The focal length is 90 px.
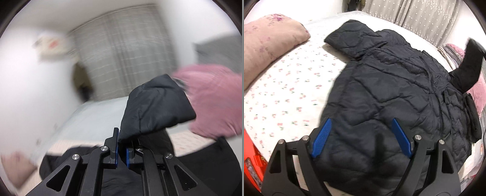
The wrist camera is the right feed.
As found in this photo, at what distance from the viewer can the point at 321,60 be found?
22.7 centimetres

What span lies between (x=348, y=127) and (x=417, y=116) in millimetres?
128

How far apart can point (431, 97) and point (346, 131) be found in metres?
0.227

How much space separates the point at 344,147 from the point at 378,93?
0.355 feet

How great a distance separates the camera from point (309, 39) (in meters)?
0.283

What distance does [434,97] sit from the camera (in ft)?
0.670

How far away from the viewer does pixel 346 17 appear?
2.018 ft

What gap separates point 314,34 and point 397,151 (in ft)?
1.651

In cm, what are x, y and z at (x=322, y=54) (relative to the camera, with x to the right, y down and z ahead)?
(-12.1, -12.8, 24.5)

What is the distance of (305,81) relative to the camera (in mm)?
182

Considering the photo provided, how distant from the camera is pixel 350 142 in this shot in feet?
0.383

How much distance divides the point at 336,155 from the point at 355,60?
19.9 centimetres

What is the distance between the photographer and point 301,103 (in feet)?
0.505

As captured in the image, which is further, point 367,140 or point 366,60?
point 366,60

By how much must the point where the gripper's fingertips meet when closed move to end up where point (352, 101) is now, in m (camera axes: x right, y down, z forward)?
(-0.016, -0.026, 0.021)

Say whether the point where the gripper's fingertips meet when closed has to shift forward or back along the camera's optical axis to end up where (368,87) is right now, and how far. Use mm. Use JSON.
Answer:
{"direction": "forward", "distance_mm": 39}

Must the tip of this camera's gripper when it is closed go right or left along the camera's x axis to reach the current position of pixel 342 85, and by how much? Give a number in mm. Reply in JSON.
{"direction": "left", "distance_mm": 37}

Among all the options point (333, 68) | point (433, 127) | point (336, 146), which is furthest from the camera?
point (333, 68)

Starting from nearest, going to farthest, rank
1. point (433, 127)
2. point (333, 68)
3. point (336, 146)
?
point (336, 146) < point (433, 127) < point (333, 68)

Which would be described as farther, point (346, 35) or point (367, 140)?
point (346, 35)

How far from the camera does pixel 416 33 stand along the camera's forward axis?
156.9 cm

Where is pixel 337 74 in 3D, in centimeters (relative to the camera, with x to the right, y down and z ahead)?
(-5.9, -5.0, 21.2)

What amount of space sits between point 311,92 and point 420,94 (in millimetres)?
243

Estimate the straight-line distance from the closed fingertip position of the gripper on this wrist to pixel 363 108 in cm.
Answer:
2.3

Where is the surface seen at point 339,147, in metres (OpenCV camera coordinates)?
(-0.032, 0.070, 0.111)

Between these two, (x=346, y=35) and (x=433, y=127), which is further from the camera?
(x=346, y=35)

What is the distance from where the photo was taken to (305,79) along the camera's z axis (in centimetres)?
18.5
